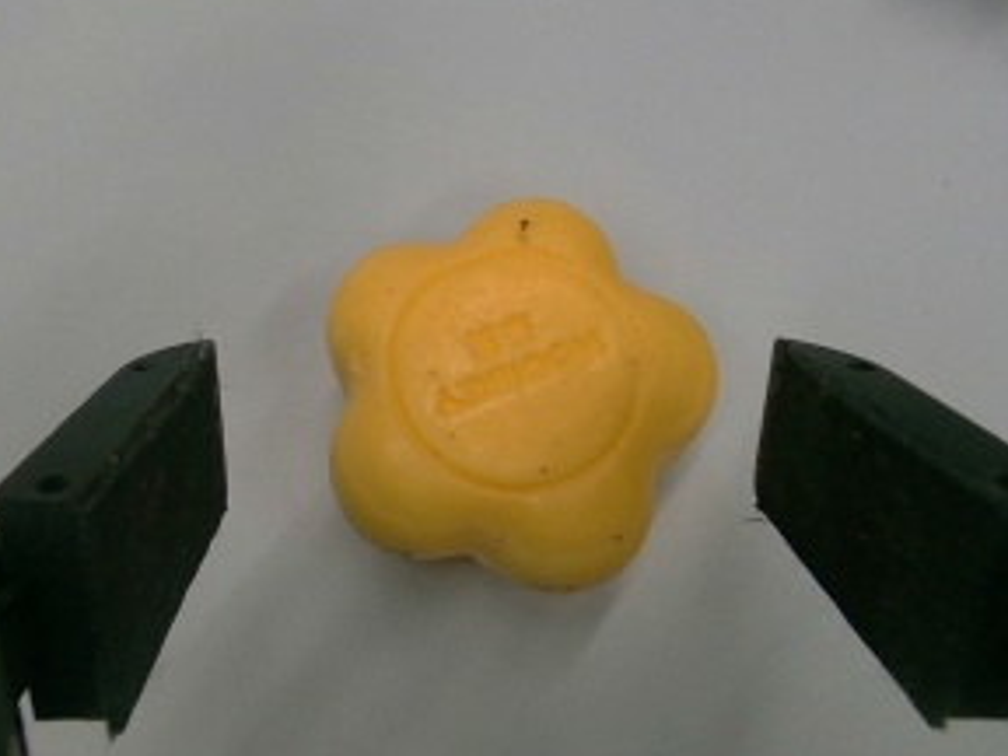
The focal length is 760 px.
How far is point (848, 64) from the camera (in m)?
0.175
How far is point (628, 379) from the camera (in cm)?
11.5
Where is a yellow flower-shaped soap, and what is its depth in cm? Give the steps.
Position in the image: (530, 372)
Endpoints: (331, 341), (695, 429)
Size in the image = sqrt((695 - 331)**2 + (429 - 341)**2) = 374 px
True size ~ 5.9 cm
Distance from the camera = focal length * true size / size in the image = 760 * 5.9 / 374 = 12.0 cm
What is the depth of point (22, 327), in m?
0.158
